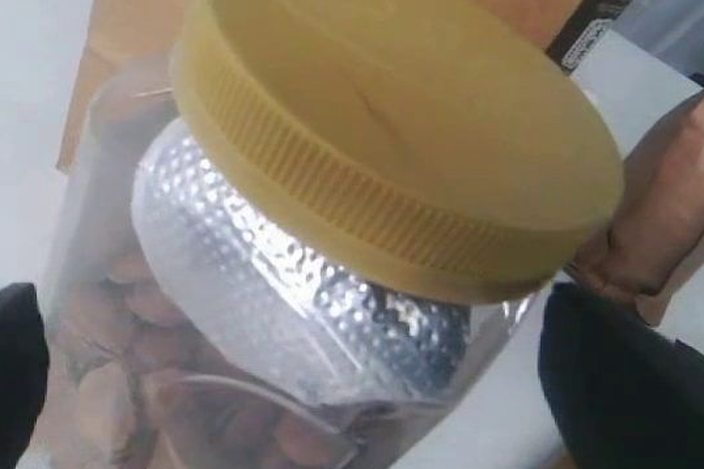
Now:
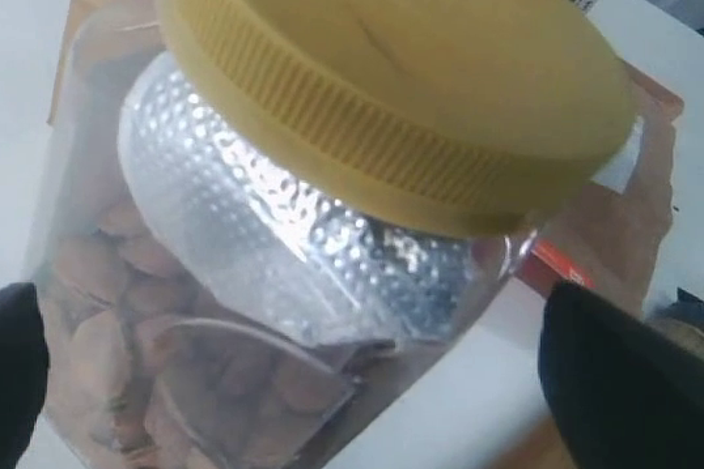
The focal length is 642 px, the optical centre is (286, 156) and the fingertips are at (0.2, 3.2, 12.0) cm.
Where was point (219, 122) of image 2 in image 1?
[229, 188]
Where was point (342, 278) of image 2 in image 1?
[345, 341]
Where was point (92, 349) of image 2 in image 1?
[97, 400]
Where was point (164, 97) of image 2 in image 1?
[177, 161]
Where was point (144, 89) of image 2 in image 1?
[158, 152]
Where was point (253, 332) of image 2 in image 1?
[257, 390]
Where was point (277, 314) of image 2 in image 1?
[281, 373]
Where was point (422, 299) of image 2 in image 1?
[422, 363]
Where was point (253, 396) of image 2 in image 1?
[255, 448]
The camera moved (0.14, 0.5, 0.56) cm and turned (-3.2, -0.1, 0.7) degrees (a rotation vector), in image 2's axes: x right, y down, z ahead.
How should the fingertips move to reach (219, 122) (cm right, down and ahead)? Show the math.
Same point in image 1: (229, 188)
Lens distortion: small
Without the rotation = (229, 188) rotated by (3.2, 0.1, -0.7) degrees = (230, 153)
Shift in y = 153 − 122 = 31 px
Pixels from centre = 153 − 156 = -3 px
Depth = (focal length × move down − pixels from centre × move ahead) / shift = (642 × 0.5 − (-3) × 0.56) / 31 = (321 − (-1.68)) / 31 = 322.68 / 31 = 10.4 cm
Right of the camera = (x − centre x) × depth / focal length = (219 − 286) × 10.4 / 642 = -1.1 cm
Down from the camera = (y − centre y) × depth / focal length = (122 − 156) × 10.4 / 642 = -0.6 cm
From the fingertips = (right, down, depth) − fingertips = (-1.1, -0.6, 10.4) − (0.2, 3.2, 12.0) = (-1.3, -3.8, -1.6) cm
Is that point where the fingertips would close? no
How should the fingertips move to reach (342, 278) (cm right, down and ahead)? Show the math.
Same point in image 1: (345, 341)
Lens distortion: small
Without the rotation = (345, 341) rotated by (3.2, 0.1, -0.7) degrees = (347, 302)
Shift in y = 302 − 278 = 24 px
Pixels from centre = 302 − 156 = 146 px
Depth = (focal length × move down − pixels from centre × move ahead) / shift = (642 × 0.5 − 146 × 0.56) / 24 = (321 − 81.76) / 24 = 239.24 / 24 = 10.0 cm
Right of the camera = (x − centre x) × depth / focal length = (342 − 286) × 10.0 / 642 = 0.9 cm
Down from the camera = (y − centre y) × depth / focal length = (278 − 156) × 10.0 / 642 = 1.9 cm
From the fingertips = (right, down, depth) − fingertips = (0.9, 1.9, 10.0) − (0.2, 3.2, 12.0) = (0.7, -1.3, -2.0) cm
Is that point where the fingertips would close? no
